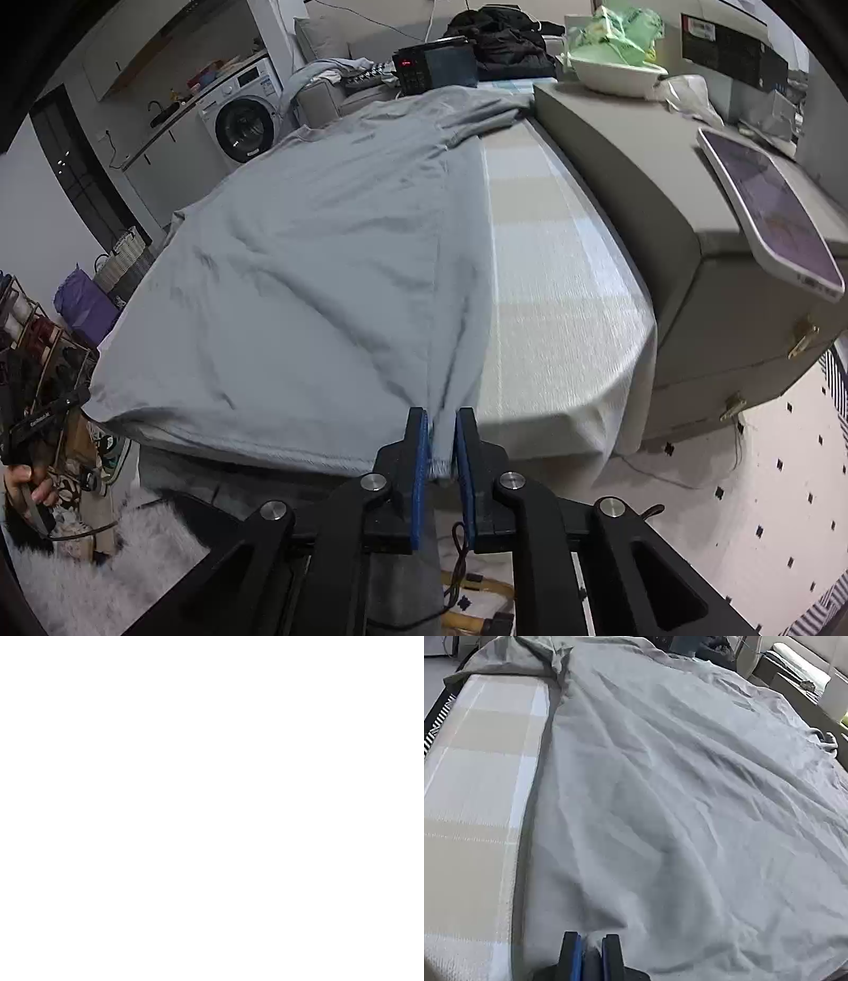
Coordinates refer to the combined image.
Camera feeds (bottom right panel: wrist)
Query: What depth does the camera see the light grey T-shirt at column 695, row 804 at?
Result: 24.5 centimetres
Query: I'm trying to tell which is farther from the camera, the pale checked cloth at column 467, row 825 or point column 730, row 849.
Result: point column 730, row 849
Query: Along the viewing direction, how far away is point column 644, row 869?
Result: 17.6 centimetres
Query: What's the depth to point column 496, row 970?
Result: 11.8 centimetres
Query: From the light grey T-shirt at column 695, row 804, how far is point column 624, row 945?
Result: 13.6 centimetres
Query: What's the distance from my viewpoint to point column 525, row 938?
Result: 13.2 centimetres
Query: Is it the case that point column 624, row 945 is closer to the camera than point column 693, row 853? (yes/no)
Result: yes
